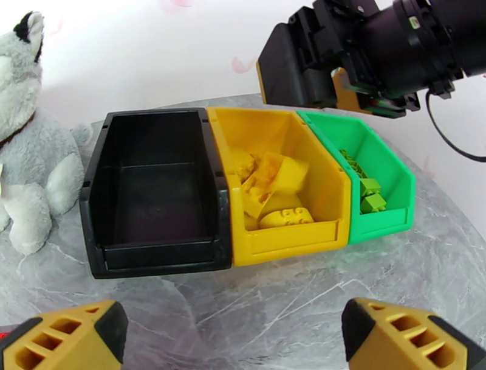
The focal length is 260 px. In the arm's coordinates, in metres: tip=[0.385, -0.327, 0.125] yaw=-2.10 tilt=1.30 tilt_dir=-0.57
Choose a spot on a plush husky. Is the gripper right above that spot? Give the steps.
Plush husky: pixel (41, 166)
Spot straight below the gripper: (217, 358)
Gap right in the image ~ -0.187 m
Gap up in the image ~ 0.124 m
Image right, in the arm's axes = (cos(yaw), sin(yaw)) = (cos(-2.10), sin(-2.10)) = (-0.505, -0.863)
Image up, in the arm's axes = (-sin(yaw), cos(yaw)) = (0.863, -0.505)
Move = gap right * image right + gap up * image up = -0.187 * (-0.505, -0.863) + 0.124 * (0.863, -0.505) = (0.201, 0.099) m
New position = tip + move = (0.385, -0.327) + (0.201, 0.099) = (0.586, -0.228) m
Length of the move = sqrt(0.201**2 + 0.099**2) = 0.224 m
Lined up (within 0.02 m)? 0.224 >= 0.02, so no
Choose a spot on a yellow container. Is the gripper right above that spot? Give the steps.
Yellow container: pixel (255, 131)
Spot straight below the gripper: (217, 358)
Gap right in the image ~ 0.034 m
Gap up in the image ~ 0.254 m
Image right, in the arm's axes = (cos(yaw), sin(yaw)) = (cos(-2.10), sin(-2.10)) = (-0.505, -0.863)
Image up, in the arm's axes = (-sin(yaw), cos(yaw)) = (0.863, -0.505)
Move = gap right * image right + gap up * image up = 0.034 * (-0.505, -0.863) + 0.254 * (0.863, -0.505) = (0.202, -0.158) m
New position = tip + move = (0.385, -0.327) + (0.202, -0.158) = (0.587, -0.485) m
Length of the move = sqrt(0.202**2 + (-0.158)**2) = 0.256 m
Lined up (within 0.02 m)? 0.256 >= 0.02, so no
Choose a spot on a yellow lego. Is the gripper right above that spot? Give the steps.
Yellow lego: pixel (285, 217)
Spot straight below the gripper: (217, 358)
Gap right in the image ~ 0.063 m
Gap up in the image ~ 0.136 m
Image right, in the arm's axes = (cos(yaw), sin(yaw)) = (cos(-2.10), sin(-2.10)) = (-0.505, -0.863)
Image up, in the arm's axes = (-sin(yaw), cos(yaw)) = (0.863, -0.505)
Move = gap right * image right + gap up * image up = 0.063 * (-0.505, -0.863) + 0.136 * (0.863, -0.505) = (0.086, -0.123) m
New position = tip + move = (0.385, -0.327) + (0.086, -0.123) = (0.471, -0.450) m
Length of the move = sqrt(0.086**2 + (-0.123)**2) = 0.150 m
Lined up (within 0.02 m)? 0.150 >= 0.02, so no
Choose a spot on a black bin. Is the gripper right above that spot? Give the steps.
Black bin: pixel (154, 203)
Spot straight below the gripper: (217, 358)
Gap right in the image ~ -0.076 m
Gap up in the image ~ 0.160 m
Image right, in the arm's axes = (cos(yaw), sin(yaw)) = (cos(-2.10), sin(-2.10)) = (-0.505, -0.863)
Image up, in the arm's axes = (-sin(yaw), cos(yaw)) = (0.863, -0.505)
Move = gap right * image right + gap up * image up = -0.076 * (-0.505, -0.863) + 0.160 * (0.863, -0.505) = (0.176, -0.015) m
New position = tip + move = (0.385, -0.327) + (0.176, -0.015) = (0.561, -0.342) m
Length of the move = sqrt(0.176**2 + (-0.015)**2) = 0.177 m
Lined up (within 0.02 m)? 0.177 >= 0.02, so no
